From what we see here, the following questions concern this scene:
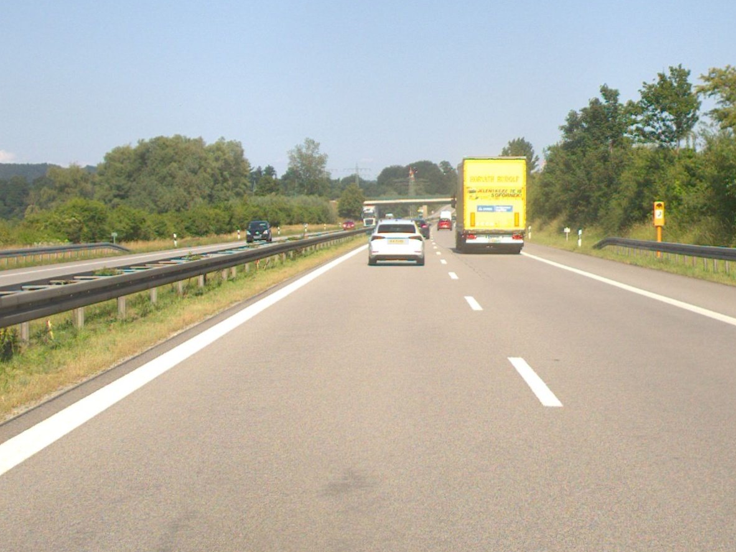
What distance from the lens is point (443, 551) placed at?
9457 mm

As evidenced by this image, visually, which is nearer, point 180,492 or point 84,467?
point 180,492

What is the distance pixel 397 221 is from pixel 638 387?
4667 centimetres

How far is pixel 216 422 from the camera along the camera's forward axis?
1536cm

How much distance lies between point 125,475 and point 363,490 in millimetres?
1512

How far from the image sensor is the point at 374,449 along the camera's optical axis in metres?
13.7

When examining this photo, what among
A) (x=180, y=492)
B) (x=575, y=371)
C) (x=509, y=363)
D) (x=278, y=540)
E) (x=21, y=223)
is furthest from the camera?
(x=509, y=363)

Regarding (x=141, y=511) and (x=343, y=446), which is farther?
(x=343, y=446)

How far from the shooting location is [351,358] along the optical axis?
22.0 m

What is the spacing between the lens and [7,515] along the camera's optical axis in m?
10.7

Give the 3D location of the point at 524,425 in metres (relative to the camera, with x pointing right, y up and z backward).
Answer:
(1.11, -1.06, -15.23)

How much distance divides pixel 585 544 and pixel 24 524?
2716 millimetres

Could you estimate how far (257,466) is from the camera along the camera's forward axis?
1272cm

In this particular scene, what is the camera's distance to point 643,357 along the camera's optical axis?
22512mm

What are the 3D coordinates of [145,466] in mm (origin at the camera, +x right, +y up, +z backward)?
(-1327, -1131, -12823)

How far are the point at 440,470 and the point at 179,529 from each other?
2696 millimetres

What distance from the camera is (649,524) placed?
406 inches

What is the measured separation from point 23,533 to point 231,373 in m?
9.78

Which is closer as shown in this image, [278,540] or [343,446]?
[278,540]

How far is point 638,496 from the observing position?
11.5 meters

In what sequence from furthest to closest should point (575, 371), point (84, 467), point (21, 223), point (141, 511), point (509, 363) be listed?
point (509, 363), point (575, 371), point (21, 223), point (84, 467), point (141, 511)

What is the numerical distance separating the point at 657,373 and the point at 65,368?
5.65 meters

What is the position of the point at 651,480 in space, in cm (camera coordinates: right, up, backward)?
(162, -115, -1212)
